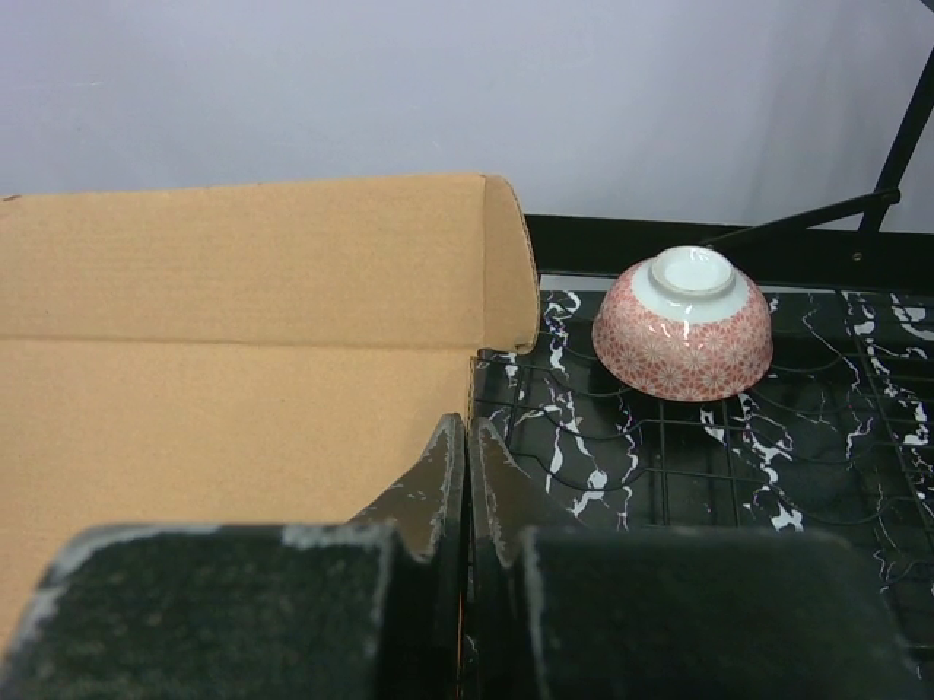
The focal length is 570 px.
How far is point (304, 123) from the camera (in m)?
0.426
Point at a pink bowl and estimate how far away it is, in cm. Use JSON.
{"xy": [682, 324], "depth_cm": 33.8}
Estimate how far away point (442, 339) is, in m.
0.194
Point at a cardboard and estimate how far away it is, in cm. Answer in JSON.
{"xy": [225, 353], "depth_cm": 21.3}
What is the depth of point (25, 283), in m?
0.231
